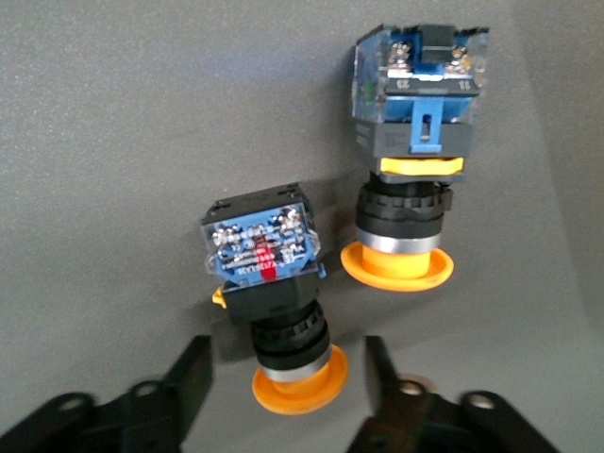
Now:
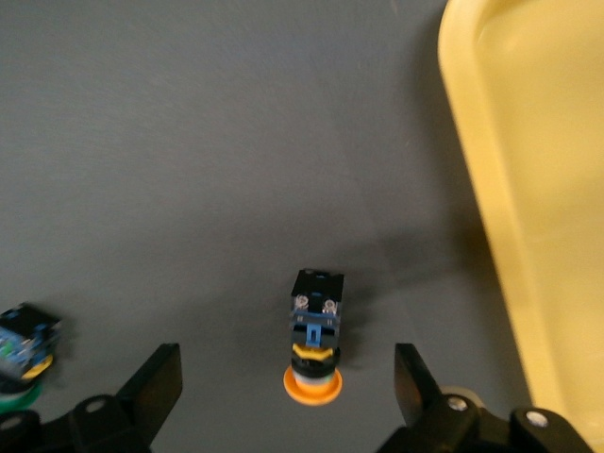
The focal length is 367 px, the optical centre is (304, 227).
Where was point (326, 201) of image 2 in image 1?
out of view
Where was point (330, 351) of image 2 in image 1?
[460, 162]
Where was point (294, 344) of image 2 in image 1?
[385, 161]
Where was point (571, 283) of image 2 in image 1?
out of view
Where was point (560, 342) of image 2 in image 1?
out of view
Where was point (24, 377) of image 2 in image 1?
out of view
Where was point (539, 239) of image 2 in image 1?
out of view
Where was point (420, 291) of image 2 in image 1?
[561, 71]
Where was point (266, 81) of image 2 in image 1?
out of view
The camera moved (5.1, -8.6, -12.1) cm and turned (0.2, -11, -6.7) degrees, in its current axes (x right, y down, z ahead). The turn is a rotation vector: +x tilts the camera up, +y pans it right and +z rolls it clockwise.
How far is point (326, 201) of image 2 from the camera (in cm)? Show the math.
In image 1: out of view, so can't triangulate
Estimated depth: about 22.2 cm
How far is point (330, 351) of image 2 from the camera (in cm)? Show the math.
In image 1: (460, 162)
Lens distortion: small
Corrected for the turn = (460, 162) rotated by (-0.2, 11, 6.7) degrees = (559, 181)
Parallax in x = 559 - 330 = 229 px
Pixels from centre = 559 - 304 = 255 px
Depth = (focal length * move right - pixels from centre * move ahead) / parallax = (367 * 5.1 - 255 * (-12.1)) / 229 = (1871.7 - (-3085.5)) / 229 = 4957.2 / 229 = 21.6 cm
